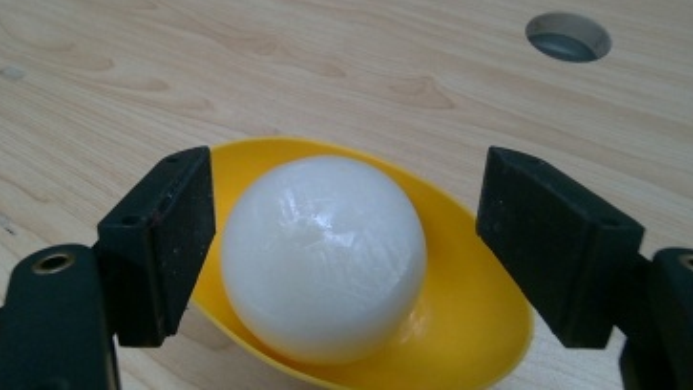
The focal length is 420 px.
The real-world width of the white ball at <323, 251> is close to 6 cm.
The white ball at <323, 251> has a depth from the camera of 12 cm.
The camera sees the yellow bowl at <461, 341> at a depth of 13 cm.
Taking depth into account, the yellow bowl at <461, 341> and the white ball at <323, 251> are 5 cm apart.
